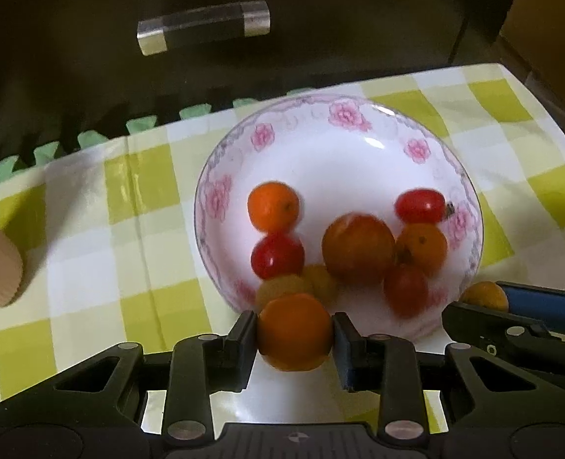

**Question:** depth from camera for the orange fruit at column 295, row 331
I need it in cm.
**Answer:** 13.5 cm

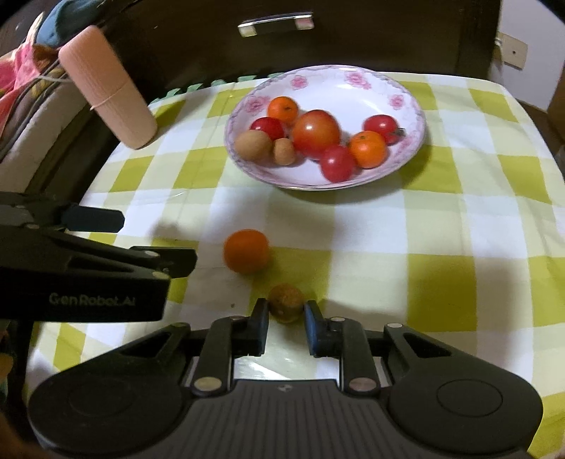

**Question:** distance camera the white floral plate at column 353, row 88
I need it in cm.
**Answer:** 24.9 cm

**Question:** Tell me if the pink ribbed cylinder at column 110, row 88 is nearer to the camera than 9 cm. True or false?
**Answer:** false

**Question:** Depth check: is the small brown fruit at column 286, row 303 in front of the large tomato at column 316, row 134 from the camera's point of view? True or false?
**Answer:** true

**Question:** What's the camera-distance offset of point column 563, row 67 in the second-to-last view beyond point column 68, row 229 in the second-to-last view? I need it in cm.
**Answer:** 33.6 cm

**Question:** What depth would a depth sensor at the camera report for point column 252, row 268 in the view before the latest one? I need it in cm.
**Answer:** 20.6 cm

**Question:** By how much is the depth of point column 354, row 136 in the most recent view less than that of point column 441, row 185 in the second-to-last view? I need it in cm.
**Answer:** 4.9 cm

